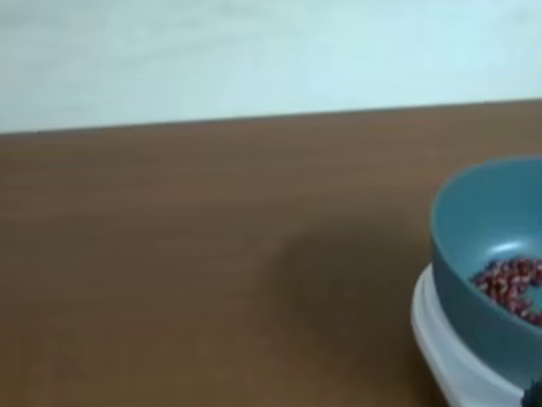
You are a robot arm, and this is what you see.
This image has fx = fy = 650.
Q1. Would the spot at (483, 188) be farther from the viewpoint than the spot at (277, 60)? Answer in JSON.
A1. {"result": false}

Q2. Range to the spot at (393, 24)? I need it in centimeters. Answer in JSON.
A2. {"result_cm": 65.3}

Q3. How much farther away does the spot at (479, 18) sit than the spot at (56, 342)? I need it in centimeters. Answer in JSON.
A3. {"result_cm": 25.4}

